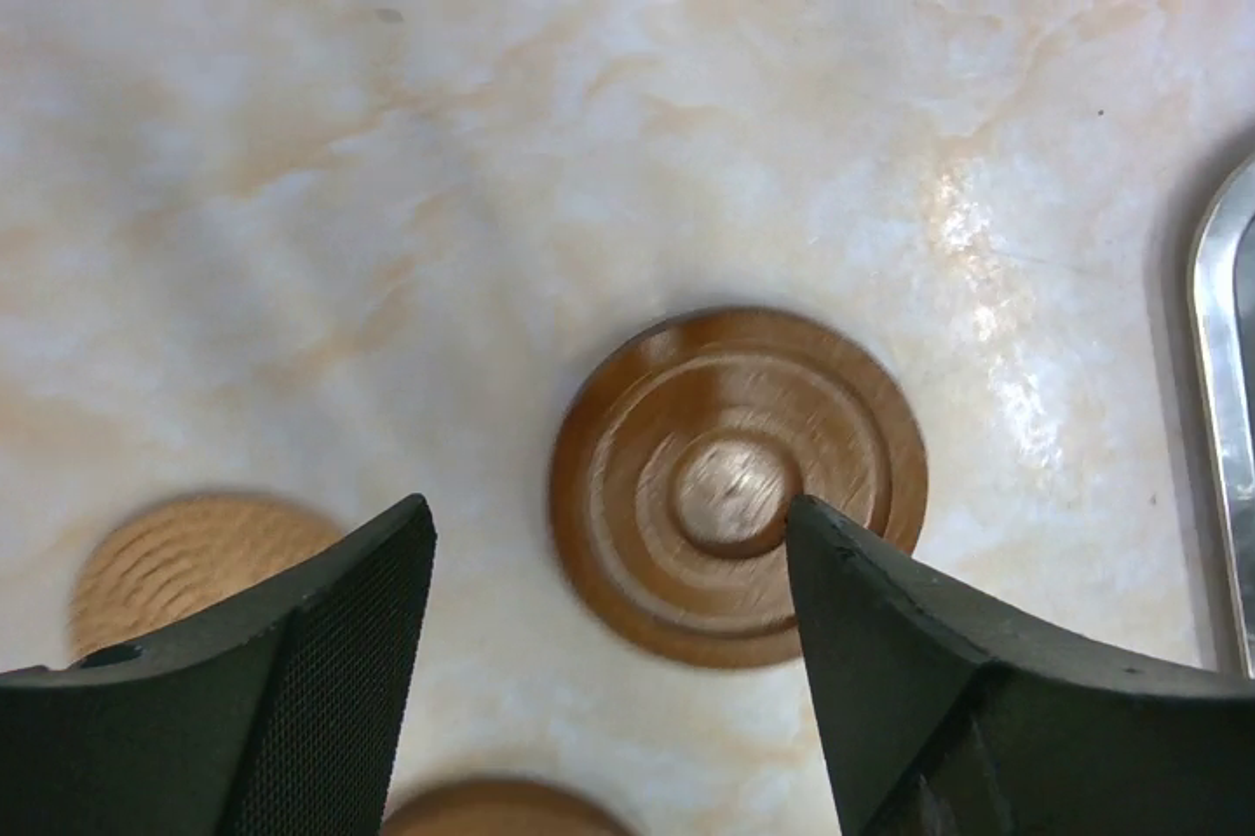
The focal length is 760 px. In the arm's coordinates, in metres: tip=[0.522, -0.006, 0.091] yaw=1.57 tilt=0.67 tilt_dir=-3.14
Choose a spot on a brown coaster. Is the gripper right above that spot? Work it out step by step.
Brown coaster: pixel (736, 413)
Spot straight below the gripper: (609, 438)
Error right in the image: about 0.036 m
Error up in the image: about 0.007 m
Image right, in the arm's axes = (cos(yaw), sin(yaw)) = (cos(1.57), sin(1.57)) = (0.001, 1.000)
Image up, in the arm's axes = (-sin(yaw), cos(yaw)) = (-1.000, 0.001)
Move = error right * image right + error up * image up = 0.036 * (0.001, 1.000) + 0.007 * (-1.000, 0.001) = (-0.007, 0.036) m
Target = tip + move = (0.522, -0.006) + (-0.007, 0.036) = (0.515, 0.030) m
Length of the move = sqrt((-0.007)^2 + 0.036^2) = 0.037 m
Lined up (within 0.02 m)? 0.037 >= 0.02, so no
